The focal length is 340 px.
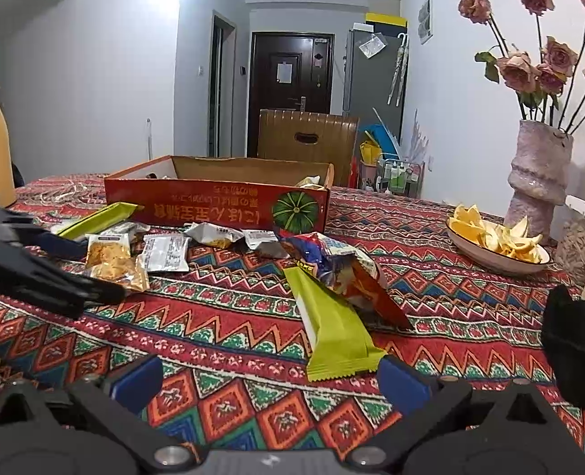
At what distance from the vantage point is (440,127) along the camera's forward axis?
1674 millimetres

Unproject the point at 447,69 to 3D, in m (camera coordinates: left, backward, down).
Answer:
(-0.849, -1.532, -0.944)

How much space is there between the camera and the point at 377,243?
0.447m

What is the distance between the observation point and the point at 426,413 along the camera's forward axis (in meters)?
0.067

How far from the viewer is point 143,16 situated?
237.5 centimetres

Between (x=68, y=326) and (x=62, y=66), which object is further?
(x=62, y=66)

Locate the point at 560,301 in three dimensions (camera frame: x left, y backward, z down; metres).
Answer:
(-0.280, -0.260, 0.054)

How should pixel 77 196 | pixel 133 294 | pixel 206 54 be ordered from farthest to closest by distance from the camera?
pixel 206 54 > pixel 77 196 > pixel 133 294

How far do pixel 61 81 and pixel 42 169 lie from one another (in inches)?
42.06

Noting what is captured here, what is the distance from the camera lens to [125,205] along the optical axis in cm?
38.8

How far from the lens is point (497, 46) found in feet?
2.940

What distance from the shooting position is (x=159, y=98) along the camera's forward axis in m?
2.661

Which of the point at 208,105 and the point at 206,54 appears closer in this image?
the point at 206,54

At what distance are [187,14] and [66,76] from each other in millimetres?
1419

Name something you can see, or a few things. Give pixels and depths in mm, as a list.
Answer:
- red box (217, 212): 436 mm
- table (226, 327): 256 mm
- long wrapper (329, 332): 224 mm
- peel dish (496, 242): 395 mm

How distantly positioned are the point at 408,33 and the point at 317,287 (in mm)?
3190

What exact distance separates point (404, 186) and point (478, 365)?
1875mm

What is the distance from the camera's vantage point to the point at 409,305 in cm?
30.6
